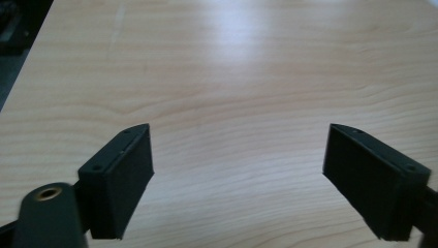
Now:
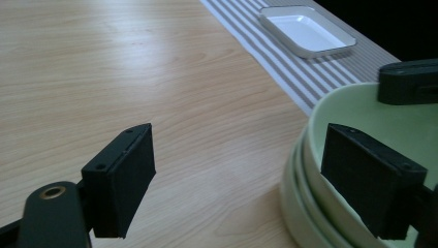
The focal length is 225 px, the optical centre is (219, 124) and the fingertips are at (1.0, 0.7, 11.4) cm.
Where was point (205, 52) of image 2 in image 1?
[410, 22]
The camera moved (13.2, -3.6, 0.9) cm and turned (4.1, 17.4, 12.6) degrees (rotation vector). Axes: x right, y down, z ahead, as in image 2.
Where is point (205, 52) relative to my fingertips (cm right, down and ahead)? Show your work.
Match in image 1: (410, 22)
Lens distortion: small
With the camera's turn undone = (410, 22) rotated by (-4.1, -17.4, -12.6) degrees = (292, 30)
Disparity in x = 292 - 205 = 87 px
Pixels from centre = 292 - 219 = 73 px
Depth = (focal length * move right - pixels from centre * move ahead) / disparity = (225 * 13.2 - 73 * 0.9) / 87 = (2970 - 65.7) / 87 = 2904.3 / 87 = 33.4 cm
Right of the camera = (x - centre x) * depth / focal length = (205 - 219) * 33.4 / 225 = -2.1 cm
Down from the camera = (y - centre y) * depth / focal length = (52 - 124) * 33.4 / 225 = -10.7 cm
Offset = (right, down, depth) - fingertips = (-2.1, -10.7, 33.4) - (1.0, 0.7, 11.4) = (-3.1, -11.4, 22.0) cm
Would the fingertips close on that exact spot? no
